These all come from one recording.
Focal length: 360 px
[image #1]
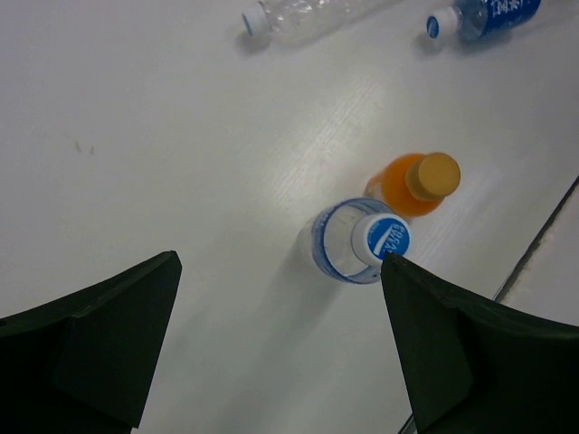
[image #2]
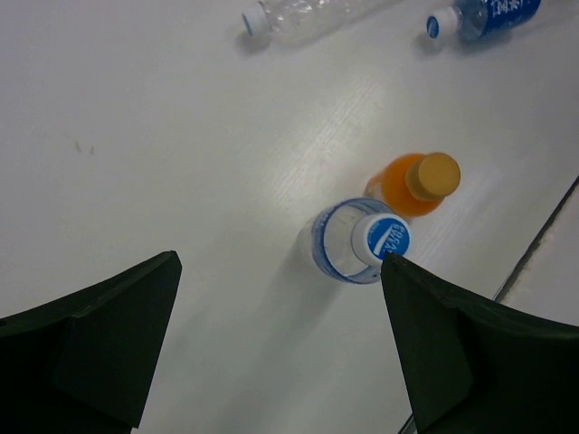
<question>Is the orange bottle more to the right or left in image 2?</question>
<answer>Right.</answer>
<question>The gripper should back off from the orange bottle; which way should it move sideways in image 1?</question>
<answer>Left.</answer>
